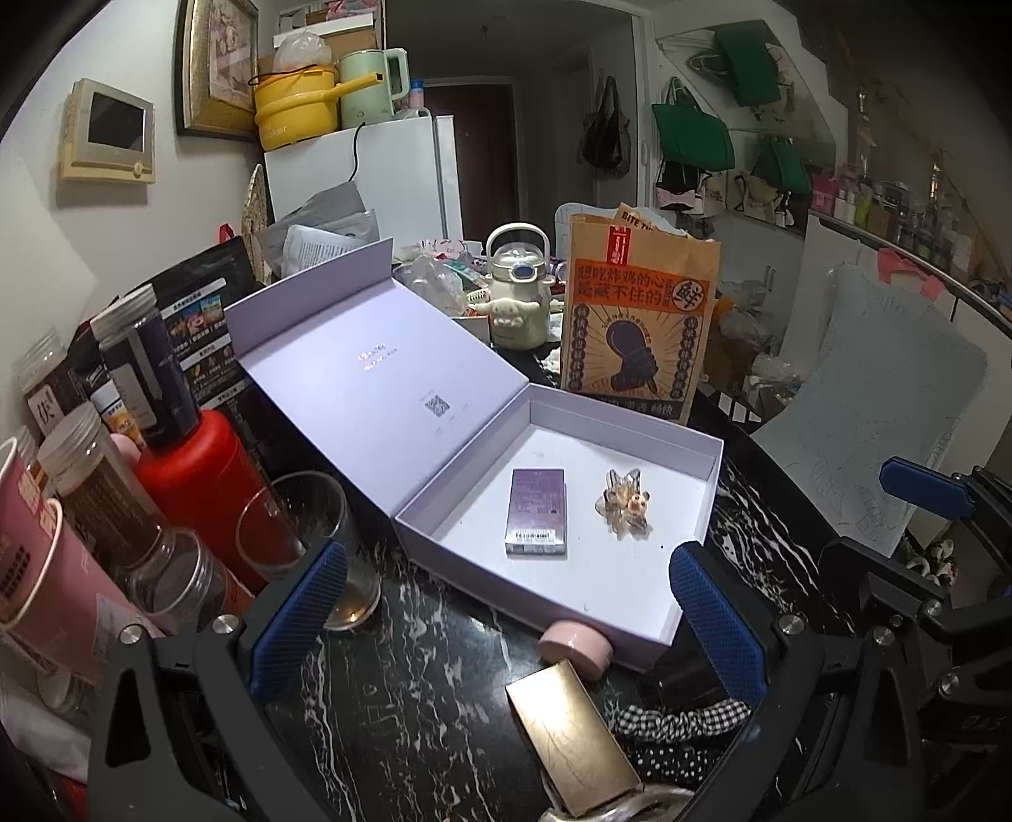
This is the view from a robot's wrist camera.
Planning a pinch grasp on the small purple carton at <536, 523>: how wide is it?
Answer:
0.050 meters wide.
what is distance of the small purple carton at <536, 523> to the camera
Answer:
That's 0.324 meters.
